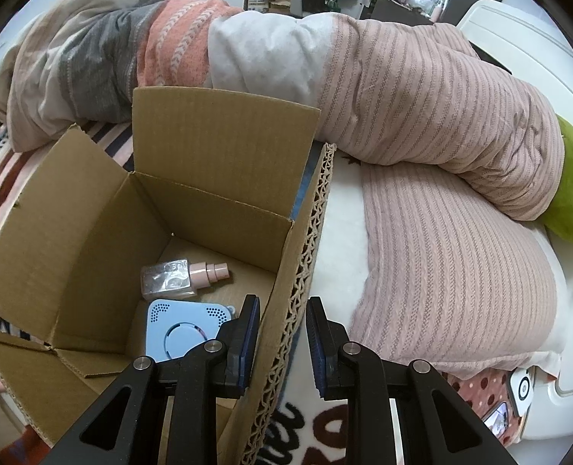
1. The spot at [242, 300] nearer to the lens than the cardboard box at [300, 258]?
no
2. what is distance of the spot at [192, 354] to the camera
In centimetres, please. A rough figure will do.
7 cm
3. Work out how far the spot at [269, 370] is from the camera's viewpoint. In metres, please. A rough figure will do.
0.07 m
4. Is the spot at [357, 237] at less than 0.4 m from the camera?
yes
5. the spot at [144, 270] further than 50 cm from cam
no
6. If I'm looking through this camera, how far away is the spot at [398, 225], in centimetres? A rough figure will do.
24 cm
